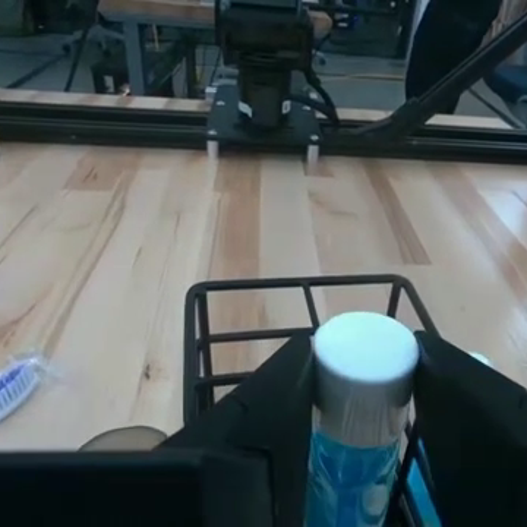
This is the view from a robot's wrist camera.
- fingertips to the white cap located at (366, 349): 13mm
